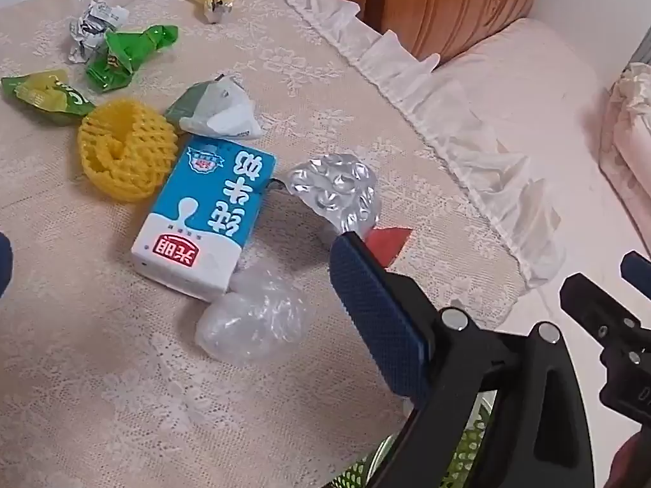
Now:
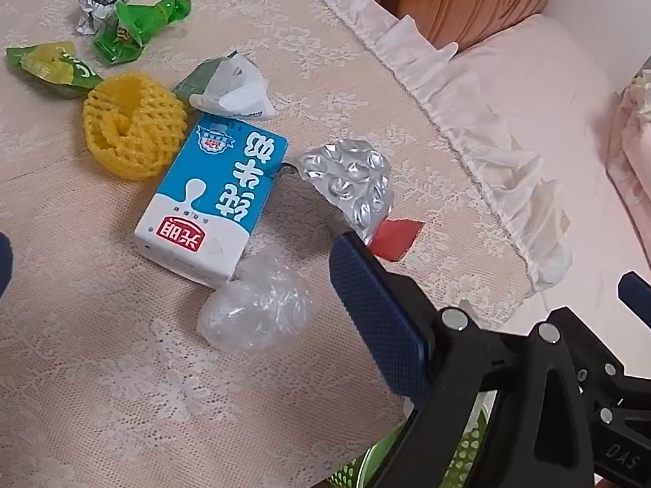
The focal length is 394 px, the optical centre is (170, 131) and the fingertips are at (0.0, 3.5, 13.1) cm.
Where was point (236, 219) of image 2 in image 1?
[228, 234]
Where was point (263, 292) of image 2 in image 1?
[258, 302]
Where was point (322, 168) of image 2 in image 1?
[309, 181]
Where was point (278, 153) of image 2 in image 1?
[266, 170]
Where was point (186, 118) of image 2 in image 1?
[177, 141]
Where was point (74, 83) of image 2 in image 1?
[68, 111]
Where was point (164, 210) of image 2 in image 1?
[159, 229]
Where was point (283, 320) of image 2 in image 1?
[278, 328]
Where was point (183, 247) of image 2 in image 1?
[179, 263]
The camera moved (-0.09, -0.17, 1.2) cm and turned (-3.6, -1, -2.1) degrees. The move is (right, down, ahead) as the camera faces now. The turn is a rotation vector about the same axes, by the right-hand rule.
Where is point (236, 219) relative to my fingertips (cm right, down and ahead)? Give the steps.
Match in image 1: (228, 234)
Lens distortion: small
Without the rotation = (228, 234) rotated by (3.6, 1, 2.1) degrees = (231, 210)
Parallax in y = 210 − 219 = -9 px, too small to triangulate
Depth by eye ≈ 22.6 cm
Right of the camera ≈ 3.9 cm
Down from the camera ≈ 5.2 cm
Offset = (right, down, depth) − fingertips = (3.9, 5.2, 22.6) − (0.0, 3.5, 13.1) = (3.9, 1.7, 9.5) cm
Between the fingers? no
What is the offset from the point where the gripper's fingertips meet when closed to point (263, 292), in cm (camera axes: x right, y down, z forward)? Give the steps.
Match in image 1: (258, 302)
Lens distortion: too large to triangulate
Depth by eye ≈ 19.9 cm
Right of the camera ≈ 5.1 cm
Down from the camera ≈ 8.8 cm
Offset = (right, down, depth) − fingertips = (5.1, 8.8, 19.9) − (0.0, 3.5, 13.1) = (5.1, 5.3, 6.8) cm
Between the fingers? no
